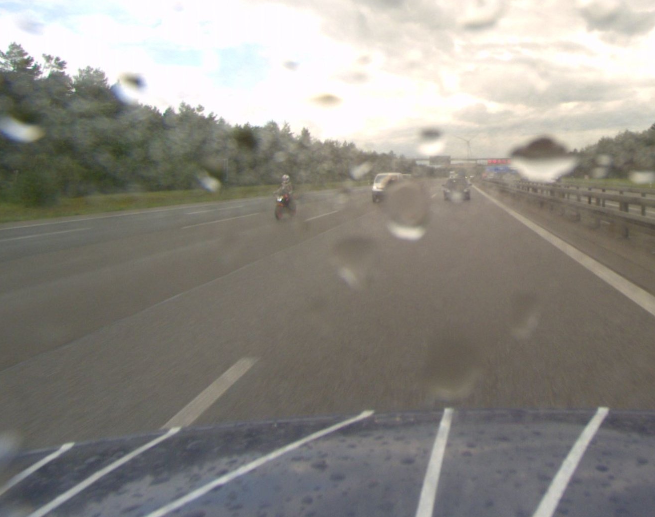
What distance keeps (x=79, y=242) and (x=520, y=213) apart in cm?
1455

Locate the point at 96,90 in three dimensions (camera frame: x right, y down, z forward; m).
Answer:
(-24.90, -19.44, 58.01)

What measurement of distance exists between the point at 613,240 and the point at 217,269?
858 cm

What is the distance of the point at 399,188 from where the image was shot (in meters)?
27.6

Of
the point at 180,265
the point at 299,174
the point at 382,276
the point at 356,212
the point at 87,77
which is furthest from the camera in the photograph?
the point at 299,174

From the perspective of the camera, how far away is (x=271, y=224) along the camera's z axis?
58.6ft

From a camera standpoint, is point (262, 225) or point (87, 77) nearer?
point (262, 225)

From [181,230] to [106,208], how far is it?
51.6ft

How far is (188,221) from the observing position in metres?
21.3

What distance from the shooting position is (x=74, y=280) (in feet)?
31.7

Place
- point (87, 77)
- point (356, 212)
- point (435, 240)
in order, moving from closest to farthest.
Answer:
point (435, 240) < point (356, 212) < point (87, 77)

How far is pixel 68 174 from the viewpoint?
4271 cm

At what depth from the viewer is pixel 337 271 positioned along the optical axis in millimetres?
8443

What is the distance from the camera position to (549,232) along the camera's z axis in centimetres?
1137

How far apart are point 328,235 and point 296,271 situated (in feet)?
16.7

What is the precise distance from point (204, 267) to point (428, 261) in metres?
4.34

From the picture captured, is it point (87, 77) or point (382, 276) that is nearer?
point (382, 276)

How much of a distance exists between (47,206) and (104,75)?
3019 centimetres

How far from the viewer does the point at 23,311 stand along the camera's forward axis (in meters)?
7.65

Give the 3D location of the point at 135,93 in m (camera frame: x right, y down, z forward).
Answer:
(-22.08, -20.34, 60.78)

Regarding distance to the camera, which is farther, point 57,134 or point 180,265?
point 57,134

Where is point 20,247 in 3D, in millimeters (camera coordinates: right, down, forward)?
(-7861, -520, 15177)

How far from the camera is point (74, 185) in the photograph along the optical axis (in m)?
44.2
